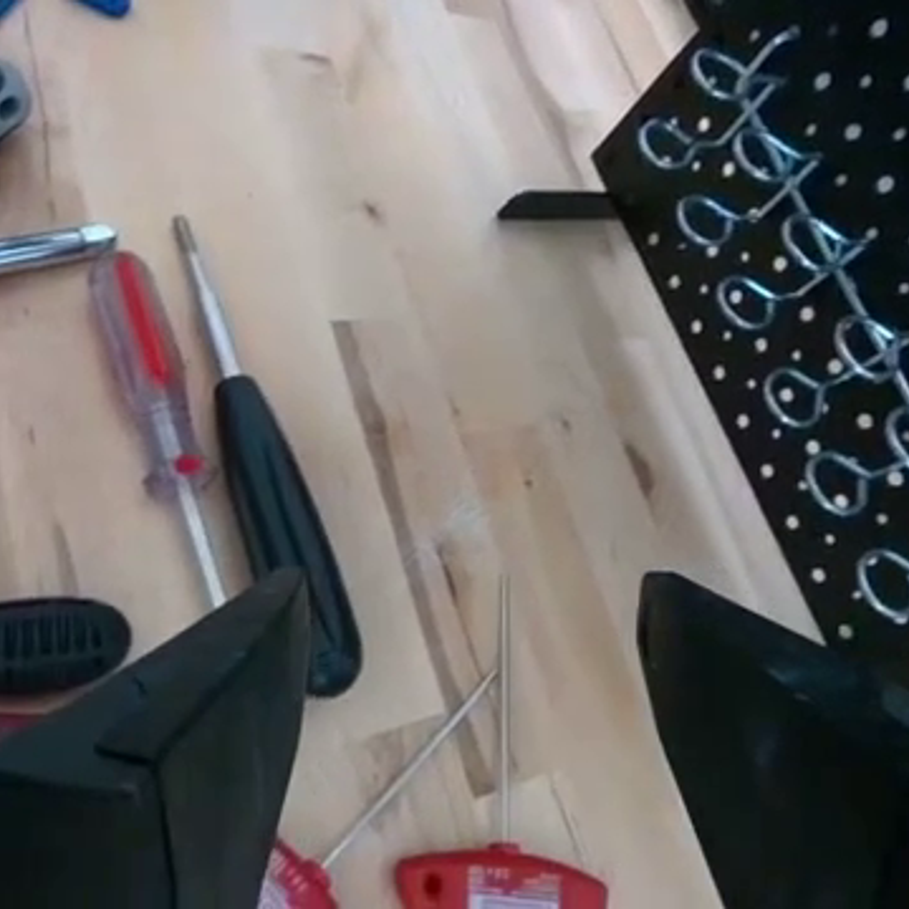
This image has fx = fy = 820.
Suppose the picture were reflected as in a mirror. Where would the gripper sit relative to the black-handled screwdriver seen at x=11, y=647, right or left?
left

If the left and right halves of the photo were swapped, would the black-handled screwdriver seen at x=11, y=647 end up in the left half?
no

